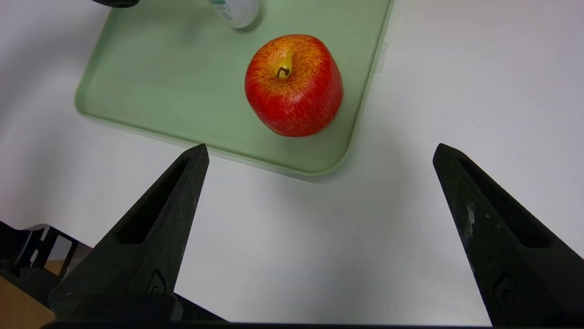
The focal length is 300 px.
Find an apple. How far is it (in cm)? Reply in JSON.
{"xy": [293, 74], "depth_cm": 21.6}
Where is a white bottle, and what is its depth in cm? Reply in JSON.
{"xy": [240, 14], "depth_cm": 28.7}
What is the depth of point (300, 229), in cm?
26.0
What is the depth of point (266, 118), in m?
0.226
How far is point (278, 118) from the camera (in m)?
0.220
